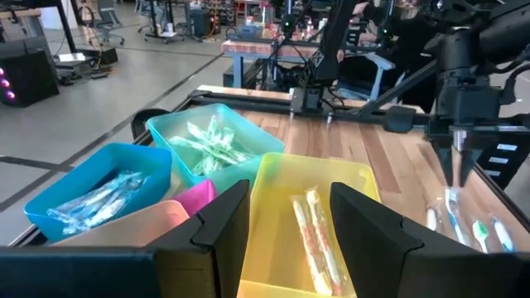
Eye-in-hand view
Give me the in-plane correction for aiming the gripper at the green toothbrush. Answer in centimeters. A rough figure will do. Format: JSON Count right and up as positive.
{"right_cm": 32, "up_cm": -20}

How much farther forward along the gripper's axis is the green toothbrush than the fingertips? Answer in centimeters. A rough figure will do. Format: JSON
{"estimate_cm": 24}

